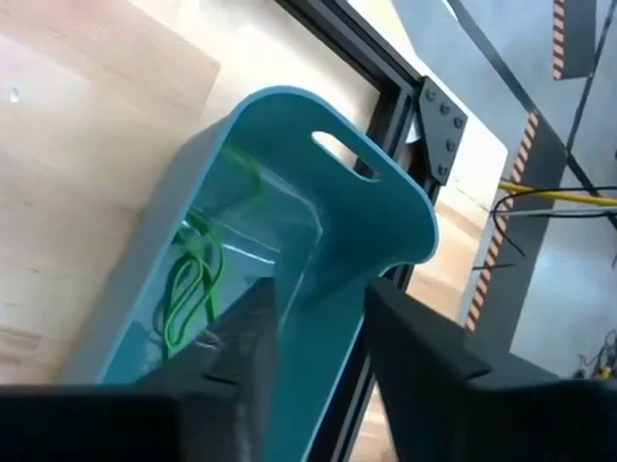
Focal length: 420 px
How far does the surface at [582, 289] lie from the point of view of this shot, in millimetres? 2883mm
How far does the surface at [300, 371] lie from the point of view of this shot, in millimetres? 258mm
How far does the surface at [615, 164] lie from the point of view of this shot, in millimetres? 2963mm
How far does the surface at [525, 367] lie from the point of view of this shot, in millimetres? 65mm
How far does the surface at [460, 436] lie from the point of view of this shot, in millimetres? 62mm
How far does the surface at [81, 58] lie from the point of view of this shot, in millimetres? 186mm
